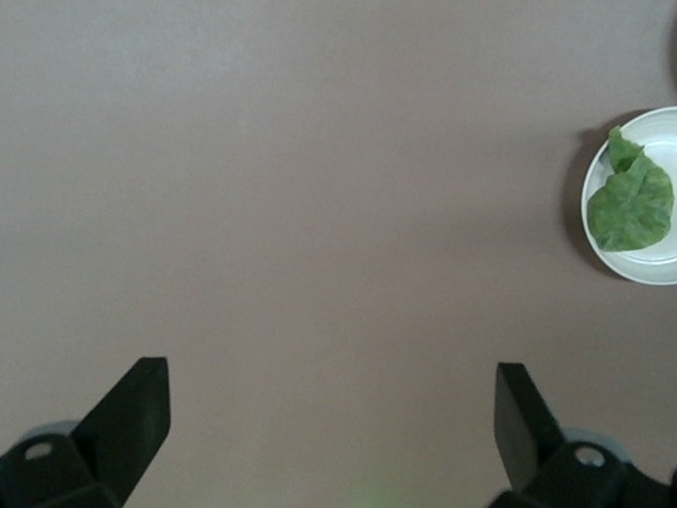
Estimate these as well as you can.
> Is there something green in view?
Yes, there is.
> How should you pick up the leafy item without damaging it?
Close the gripper gently on it, since a thin leaf can tear or bruise easily.
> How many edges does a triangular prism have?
A triangular prism has nine edges.
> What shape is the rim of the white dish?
Round, partly cut off
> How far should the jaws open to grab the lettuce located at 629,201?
about 8.4 centimetres
